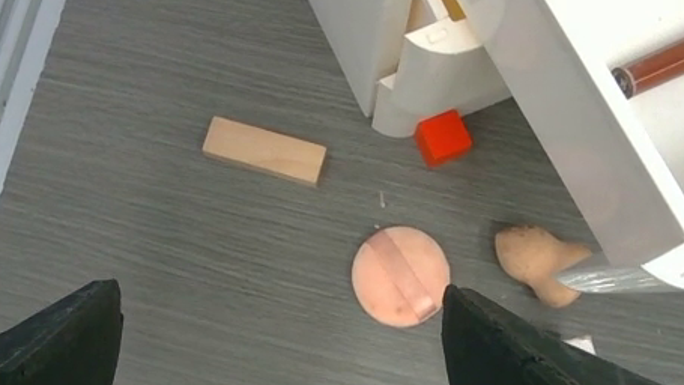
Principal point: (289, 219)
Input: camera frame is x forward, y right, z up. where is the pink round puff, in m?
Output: (0.388, 0.066, -0.035)
